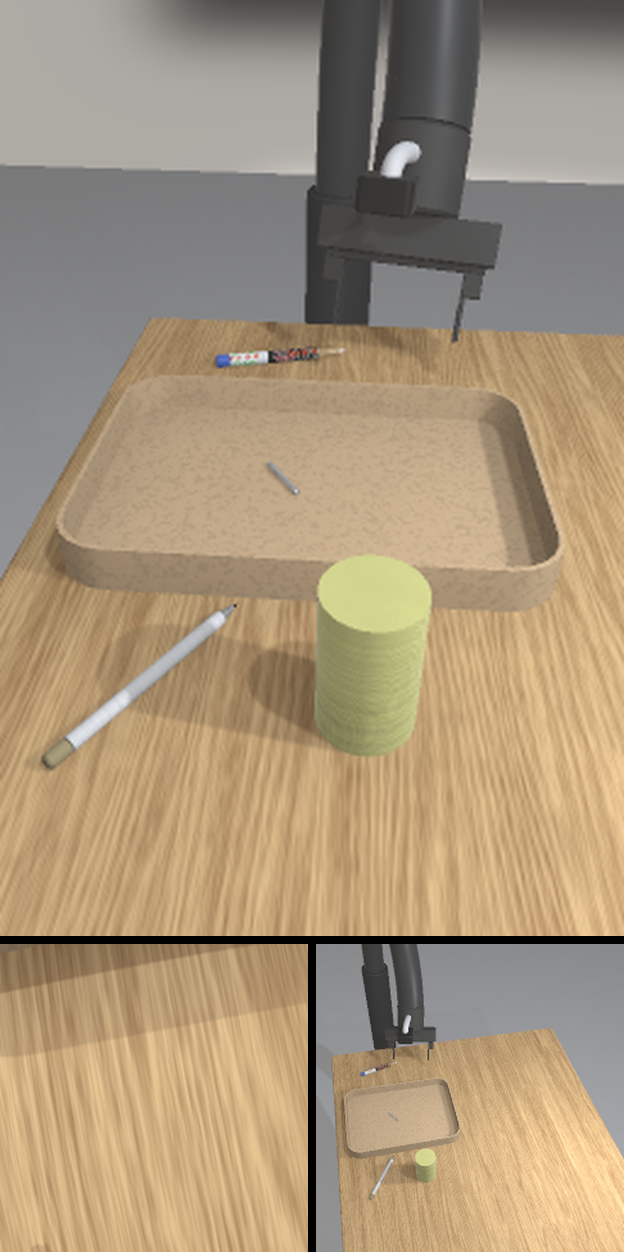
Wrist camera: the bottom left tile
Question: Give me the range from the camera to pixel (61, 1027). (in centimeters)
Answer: Looks like 13.3 centimeters.

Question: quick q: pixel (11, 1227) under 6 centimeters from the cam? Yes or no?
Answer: no

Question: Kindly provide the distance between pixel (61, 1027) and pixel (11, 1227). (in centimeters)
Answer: It's about 5.3 centimeters.

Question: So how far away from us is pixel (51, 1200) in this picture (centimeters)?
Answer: Around 13.3 centimeters.

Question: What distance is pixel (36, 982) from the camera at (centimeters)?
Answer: Around 13.4 centimeters.

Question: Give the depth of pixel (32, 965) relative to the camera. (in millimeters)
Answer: Pixel (32, 965) sits about 134 millimeters away.

